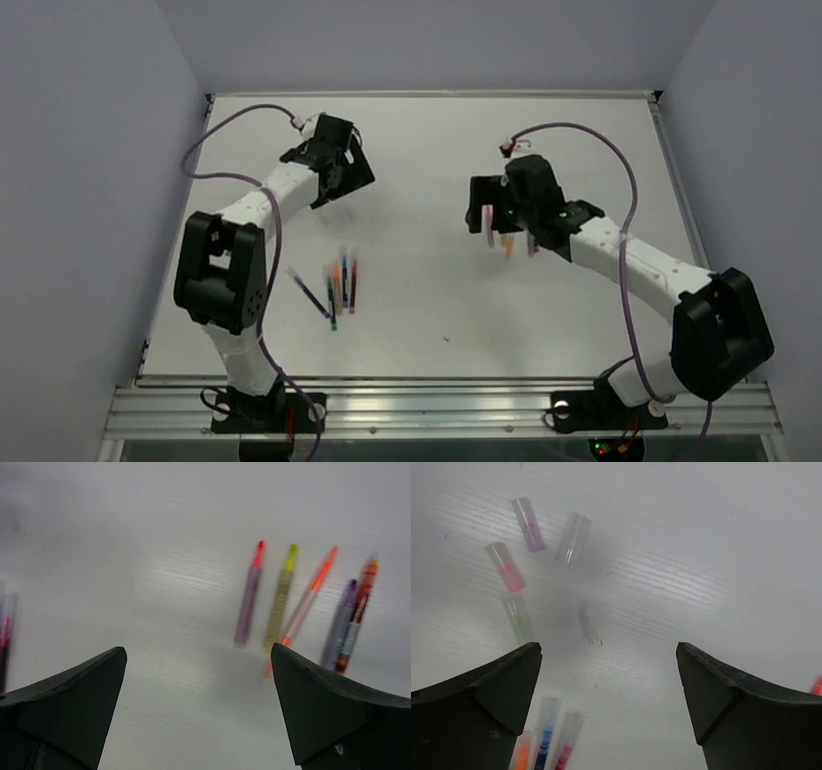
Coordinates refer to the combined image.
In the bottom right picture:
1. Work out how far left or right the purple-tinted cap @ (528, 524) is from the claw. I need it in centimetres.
left: 6.4
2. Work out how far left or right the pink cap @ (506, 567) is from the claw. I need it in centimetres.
left: 8.2
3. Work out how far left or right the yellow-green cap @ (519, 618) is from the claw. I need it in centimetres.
left: 7.7
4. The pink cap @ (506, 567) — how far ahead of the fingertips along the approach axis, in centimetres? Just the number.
7.5
